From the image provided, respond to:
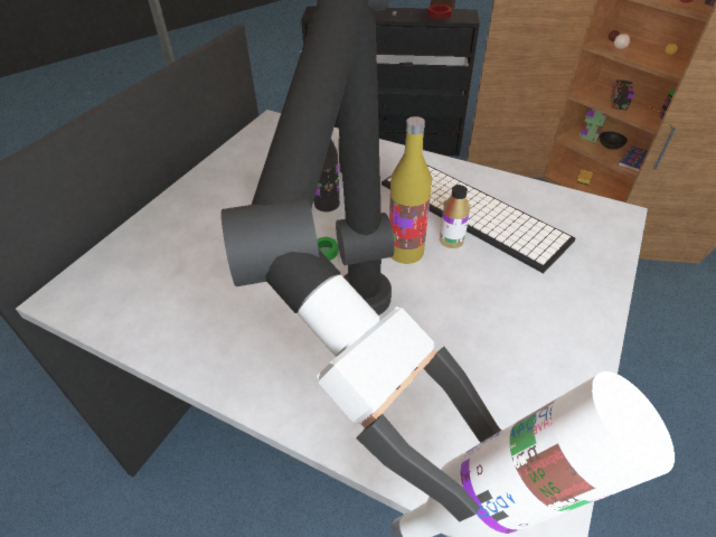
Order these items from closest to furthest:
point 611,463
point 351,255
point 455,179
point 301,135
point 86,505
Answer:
1. point 611,463
2. point 301,135
3. point 351,255
4. point 455,179
5. point 86,505

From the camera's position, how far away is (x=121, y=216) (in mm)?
1194

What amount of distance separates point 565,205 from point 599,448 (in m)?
0.922

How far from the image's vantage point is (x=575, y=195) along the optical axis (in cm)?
120.1

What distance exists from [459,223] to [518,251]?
0.139 meters

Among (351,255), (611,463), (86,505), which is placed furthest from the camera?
(86,505)

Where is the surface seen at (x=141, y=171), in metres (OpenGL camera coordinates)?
(-0.509, 0.228, -1.205)

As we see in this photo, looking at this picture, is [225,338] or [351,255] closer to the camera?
[351,255]

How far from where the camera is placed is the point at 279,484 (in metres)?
1.543

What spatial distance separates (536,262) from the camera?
40.43 inches

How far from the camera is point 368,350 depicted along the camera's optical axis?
46.4cm

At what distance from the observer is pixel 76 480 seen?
1560 millimetres

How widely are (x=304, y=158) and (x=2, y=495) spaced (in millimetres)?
1634

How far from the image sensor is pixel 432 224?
1134 millimetres

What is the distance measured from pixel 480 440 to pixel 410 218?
53.0 cm

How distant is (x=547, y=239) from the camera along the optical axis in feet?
3.506

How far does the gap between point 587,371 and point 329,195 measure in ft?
2.052

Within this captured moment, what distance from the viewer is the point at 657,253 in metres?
2.164

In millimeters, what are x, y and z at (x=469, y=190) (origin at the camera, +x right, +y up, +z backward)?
(259, 181, -1190)

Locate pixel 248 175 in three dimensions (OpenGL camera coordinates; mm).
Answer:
(-271, 232, -1273)

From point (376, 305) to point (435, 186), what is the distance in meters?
0.408

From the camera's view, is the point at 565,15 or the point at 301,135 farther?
the point at 565,15

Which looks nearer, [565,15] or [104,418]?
[104,418]
